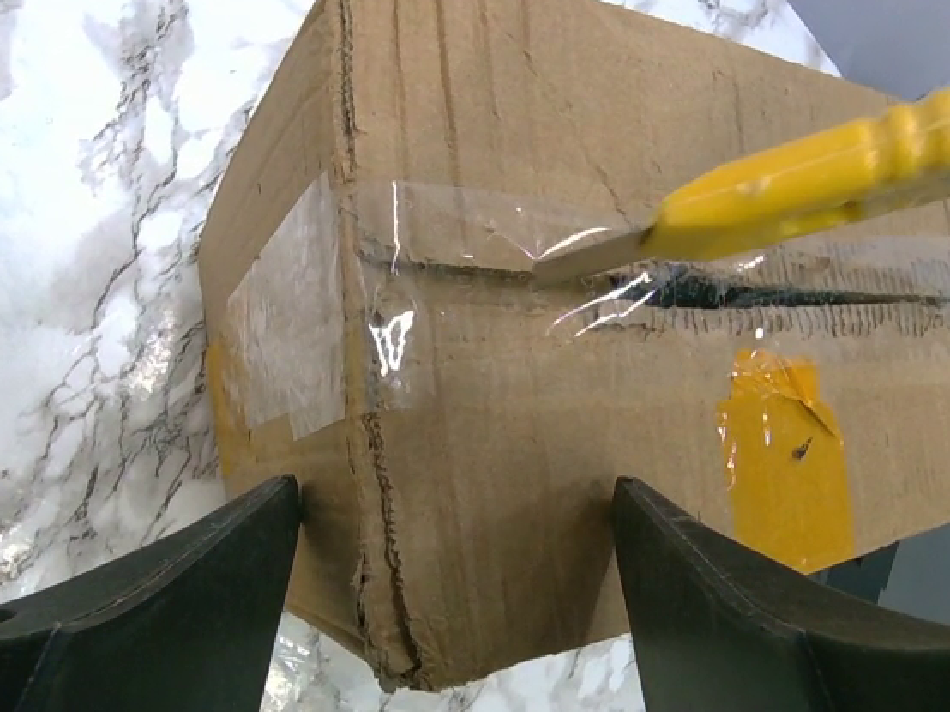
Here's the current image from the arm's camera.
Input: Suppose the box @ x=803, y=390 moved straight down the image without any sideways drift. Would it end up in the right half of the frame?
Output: yes
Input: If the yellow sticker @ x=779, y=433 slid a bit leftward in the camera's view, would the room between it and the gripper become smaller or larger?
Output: smaller
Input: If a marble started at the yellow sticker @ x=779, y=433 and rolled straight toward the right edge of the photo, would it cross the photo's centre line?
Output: no
